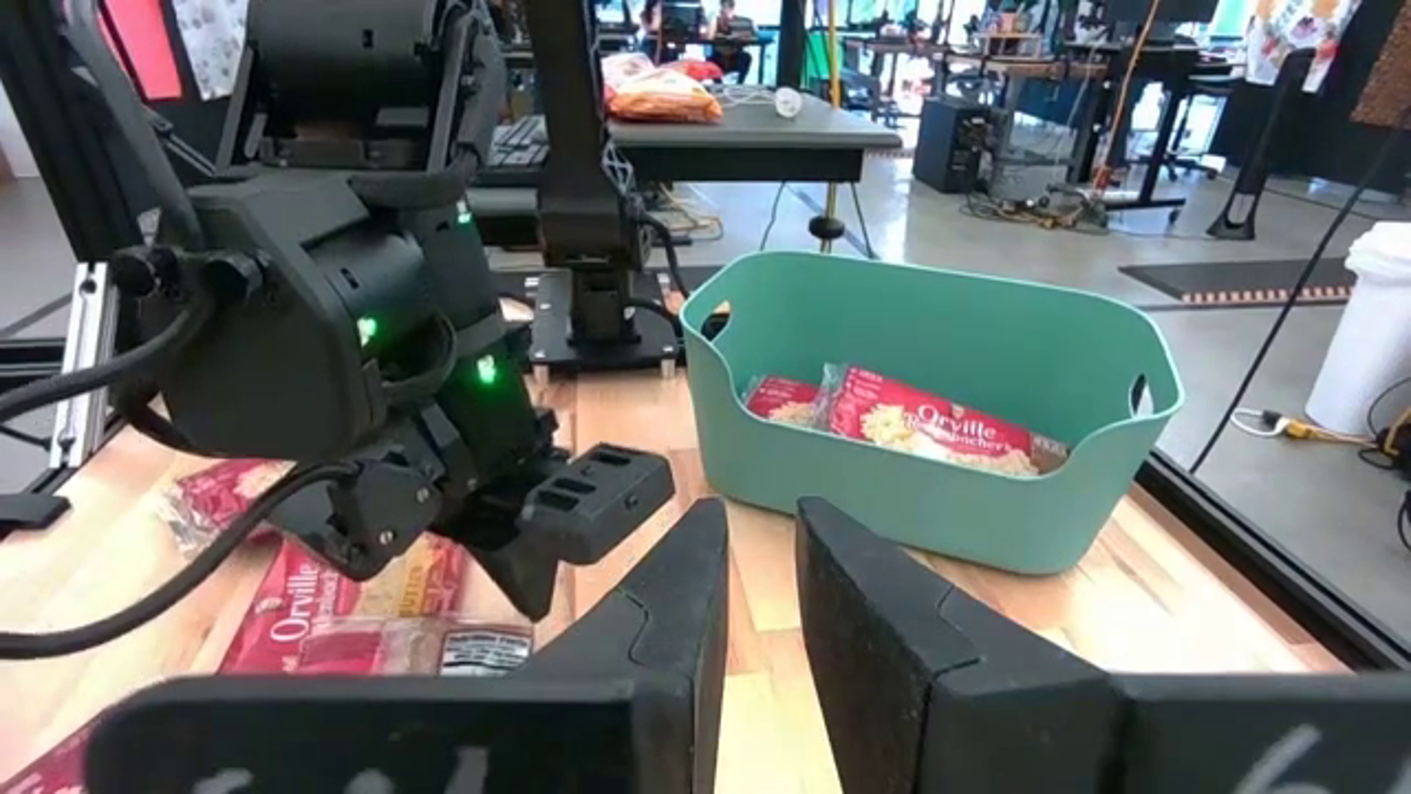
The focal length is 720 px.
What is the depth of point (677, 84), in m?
0.913
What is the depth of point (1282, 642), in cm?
36.8
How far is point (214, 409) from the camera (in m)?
0.195
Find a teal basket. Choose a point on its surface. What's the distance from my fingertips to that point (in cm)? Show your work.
Where the fingertips would meet: pixel (769, 523), depth ≈ 10.9 cm
Teal basket: pixel (1041, 353), depth ≈ 50.0 cm
Forward = object depth − fingertip depth = 50.0 − 10.9 = 39.1 cm
Right of the fingertips ≈ 22.9 cm
Down from the fingertips ≈ -5.1 cm
Distance = √(forward² + right² + down²) = √(39.1² + 22.9² + (-5.1)²) = 45.6 cm
